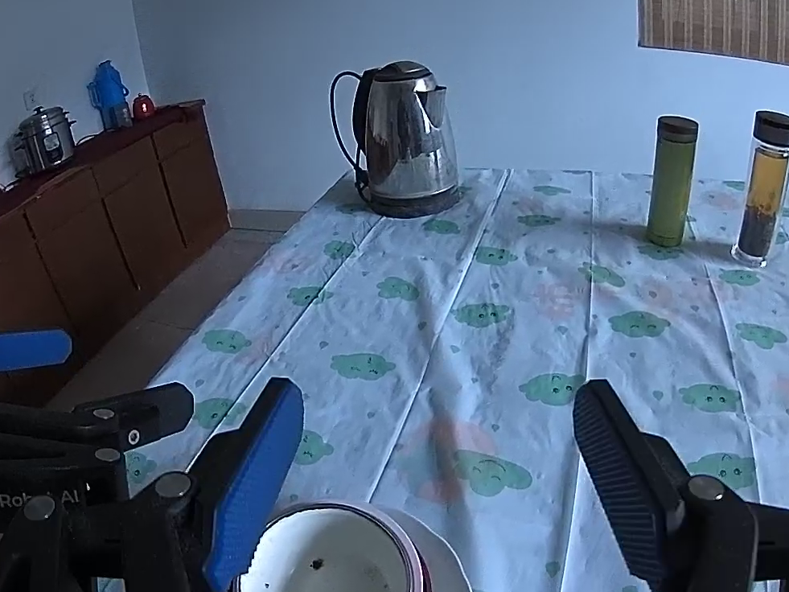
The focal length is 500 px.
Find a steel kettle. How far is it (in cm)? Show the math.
Position in the image: (400, 108)
Opposite edges: (383, 66), (405, 217)
Span in the image = √((405 − 383)² + (217 − 66)²) = 153 px
Real span ≈ 25.8 cm
Depth = focal length × real span ÷ span in the image = 500 × 25.8 ÷ 153 = 84.3 cm
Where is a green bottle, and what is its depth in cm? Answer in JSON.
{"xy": [678, 133], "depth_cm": 60.9}
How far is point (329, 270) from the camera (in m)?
0.706
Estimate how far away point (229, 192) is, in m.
2.708
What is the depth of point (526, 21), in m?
1.832
